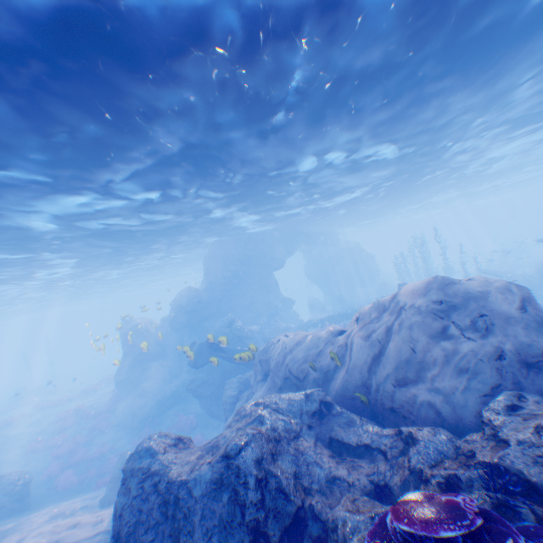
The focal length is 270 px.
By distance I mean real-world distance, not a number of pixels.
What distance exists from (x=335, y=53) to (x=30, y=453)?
101 feet

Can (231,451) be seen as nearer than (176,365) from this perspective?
Yes

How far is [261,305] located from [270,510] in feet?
83.5

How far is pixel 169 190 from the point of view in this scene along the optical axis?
14.0 m

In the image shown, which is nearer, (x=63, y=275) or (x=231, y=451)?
(x=231, y=451)

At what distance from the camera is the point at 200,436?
18016mm

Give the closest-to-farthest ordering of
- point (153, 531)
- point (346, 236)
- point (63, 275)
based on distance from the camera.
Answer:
point (153, 531)
point (63, 275)
point (346, 236)

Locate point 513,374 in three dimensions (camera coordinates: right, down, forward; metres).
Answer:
(4.94, 2.10, 5.54)

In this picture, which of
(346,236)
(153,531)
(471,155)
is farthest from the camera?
(346,236)

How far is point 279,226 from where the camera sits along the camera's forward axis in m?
30.2

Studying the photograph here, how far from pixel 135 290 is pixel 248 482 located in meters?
61.0

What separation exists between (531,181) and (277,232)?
48383 mm

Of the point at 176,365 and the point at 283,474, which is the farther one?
the point at 176,365

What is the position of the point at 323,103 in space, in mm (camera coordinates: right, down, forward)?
(1944, -6244, 10117)

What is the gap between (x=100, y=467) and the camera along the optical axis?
1753 cm

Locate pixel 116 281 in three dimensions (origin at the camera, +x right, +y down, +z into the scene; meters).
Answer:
(-22.38, 1.41, 39.25)

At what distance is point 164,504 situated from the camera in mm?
5375

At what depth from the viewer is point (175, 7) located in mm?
5586

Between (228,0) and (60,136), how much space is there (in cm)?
633

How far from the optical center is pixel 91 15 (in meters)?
5.35

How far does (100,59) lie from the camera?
6.28 meters

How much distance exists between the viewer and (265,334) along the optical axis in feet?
83.8

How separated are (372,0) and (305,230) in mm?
26891
